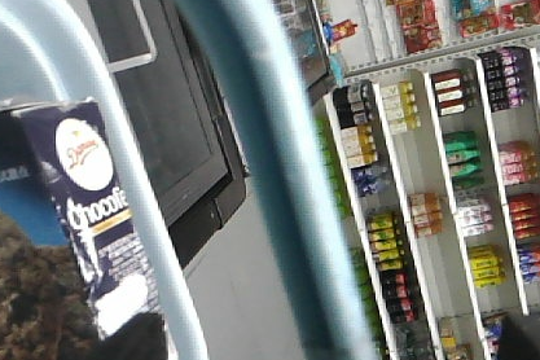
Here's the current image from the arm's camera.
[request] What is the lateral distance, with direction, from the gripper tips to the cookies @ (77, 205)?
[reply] Left by 77 millimeters.
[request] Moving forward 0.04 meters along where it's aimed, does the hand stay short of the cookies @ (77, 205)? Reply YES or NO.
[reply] YES.
